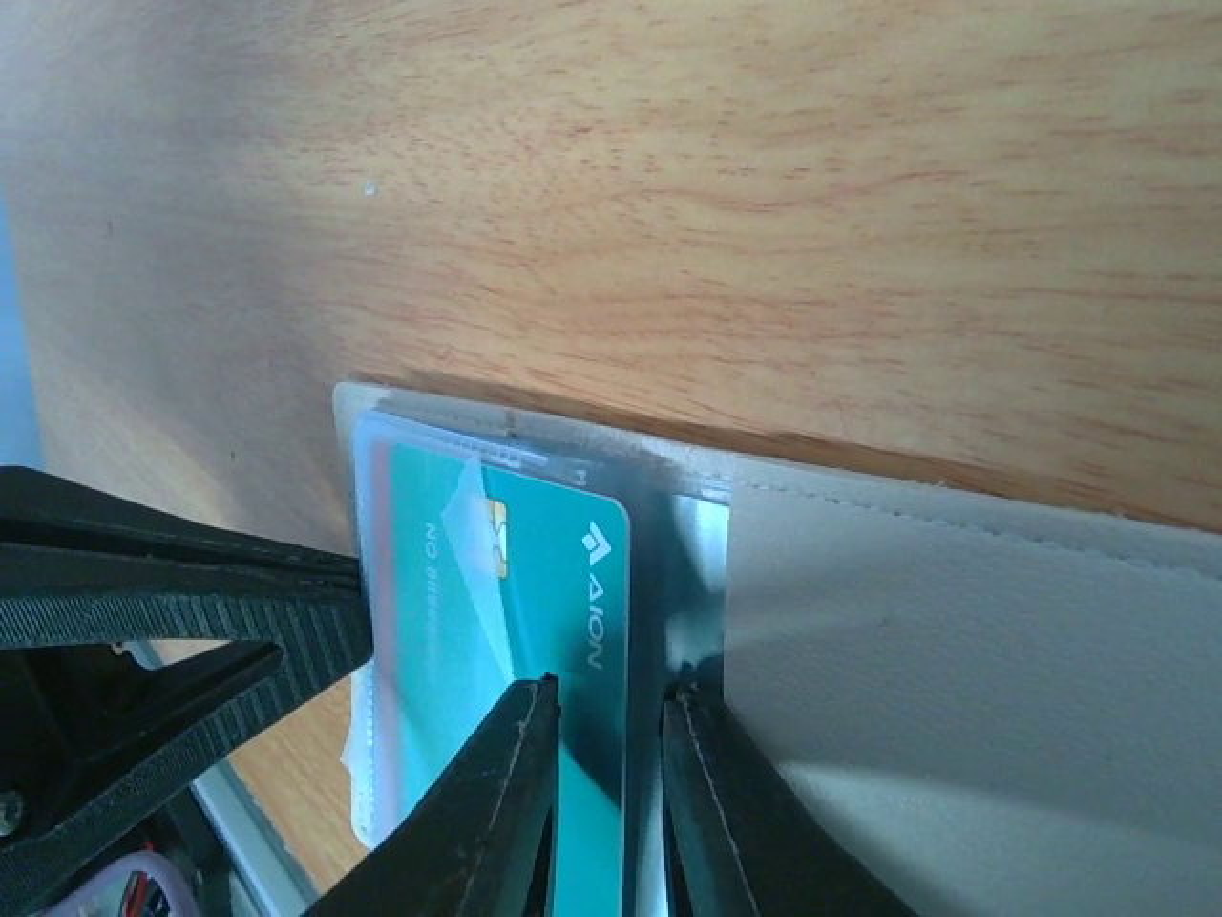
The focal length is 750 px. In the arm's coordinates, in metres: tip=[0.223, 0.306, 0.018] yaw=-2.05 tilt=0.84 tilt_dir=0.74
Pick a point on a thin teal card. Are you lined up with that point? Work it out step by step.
Thin teal card: at (510, 562)
Going straight down, the gripper lands at: (610, 719)
Offset right in the picture ≈ -0.019 m
Offset up in the picture ≈ 0.017 m
Picture right, in the arm's axes = (cos(yaw), sin(yaw)) = (cos(-2.05), sin(-2.05)) = (-0.461, -0.887)
Picture up, in the arm's axes = (-sin(yaw), cos(yaw)) = (0.887, -0.461)
Move = offset right × picture right + offset up × picture up = -0.019 × (-0.461, -0.887) + 0.017 × (0.887, -0.461) = (0.024, 0.009) m
Target = tip + move = (0.223, 0.306) + (0.024, 0.009) = (0.247, 0.315) m
Distance to move = √(0.024² + 0.009²) = 0.026 m
Lined up (within 0.02 m)? 0.026 ≥ 0.02, so no
